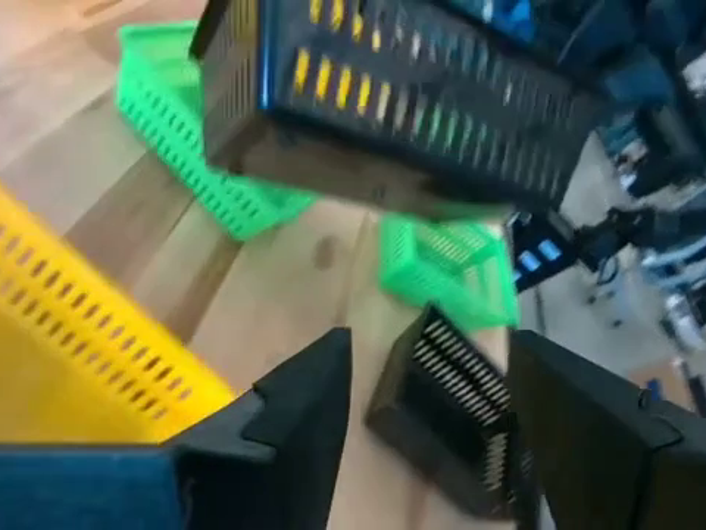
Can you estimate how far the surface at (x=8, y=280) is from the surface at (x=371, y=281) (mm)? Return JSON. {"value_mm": 267}
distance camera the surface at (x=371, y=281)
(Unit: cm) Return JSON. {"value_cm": 43.3}
